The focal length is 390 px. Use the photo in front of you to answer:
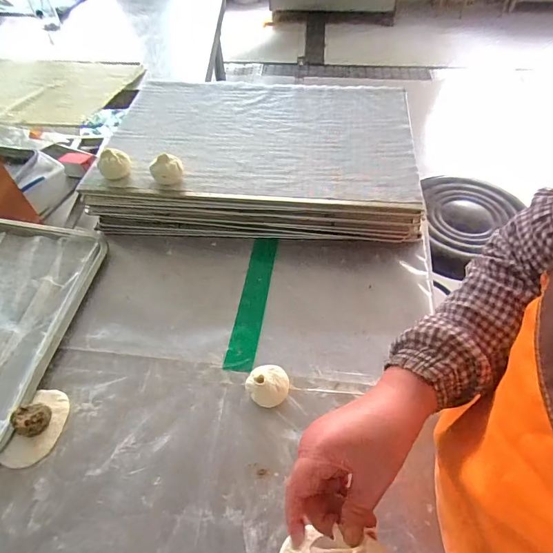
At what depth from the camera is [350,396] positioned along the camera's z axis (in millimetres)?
535

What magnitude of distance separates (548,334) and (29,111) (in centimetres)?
113.1

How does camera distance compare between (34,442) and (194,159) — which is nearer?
(34,442)

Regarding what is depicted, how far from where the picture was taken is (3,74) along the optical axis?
43.19 inches

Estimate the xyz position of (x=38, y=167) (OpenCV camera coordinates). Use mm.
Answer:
(-1033, -472, 1696)

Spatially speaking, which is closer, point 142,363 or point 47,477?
point 47,477

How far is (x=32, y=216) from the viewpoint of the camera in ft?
3.81

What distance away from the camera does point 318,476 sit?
0.29m

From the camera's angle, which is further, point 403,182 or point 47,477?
point 403,182

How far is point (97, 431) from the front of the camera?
1.702 feet

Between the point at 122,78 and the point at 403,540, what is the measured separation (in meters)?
1.19

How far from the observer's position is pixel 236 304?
63.7 centimetres

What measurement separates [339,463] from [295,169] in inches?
21.47

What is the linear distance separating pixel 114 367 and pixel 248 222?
0.32 m

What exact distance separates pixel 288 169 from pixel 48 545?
638 millimetres

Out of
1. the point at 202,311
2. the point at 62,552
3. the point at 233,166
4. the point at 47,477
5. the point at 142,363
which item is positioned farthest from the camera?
the point at 233,166

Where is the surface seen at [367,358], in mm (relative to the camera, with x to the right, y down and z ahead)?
(132, 120, 567)

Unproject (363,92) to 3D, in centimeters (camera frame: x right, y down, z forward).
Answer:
(19.7, -41.4, 87.9)

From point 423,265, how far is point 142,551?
57.1cm

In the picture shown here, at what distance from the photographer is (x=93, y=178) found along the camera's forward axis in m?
0.70

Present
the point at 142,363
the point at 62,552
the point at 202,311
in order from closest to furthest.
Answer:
the point at 62,552 < the point at 142,363 < the point at 202,311

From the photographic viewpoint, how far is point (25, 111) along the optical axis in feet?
3.10

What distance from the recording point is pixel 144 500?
18.36 inches
